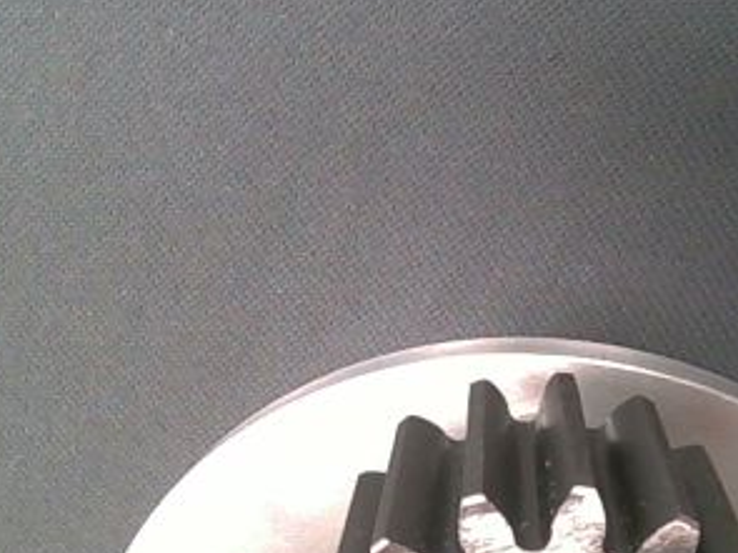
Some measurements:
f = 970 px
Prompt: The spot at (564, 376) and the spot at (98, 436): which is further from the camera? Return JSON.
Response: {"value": "spot at (98, 436)"}

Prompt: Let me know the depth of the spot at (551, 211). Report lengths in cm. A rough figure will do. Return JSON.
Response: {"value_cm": 12}

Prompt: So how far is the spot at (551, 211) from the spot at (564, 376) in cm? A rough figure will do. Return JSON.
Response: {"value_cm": 3}

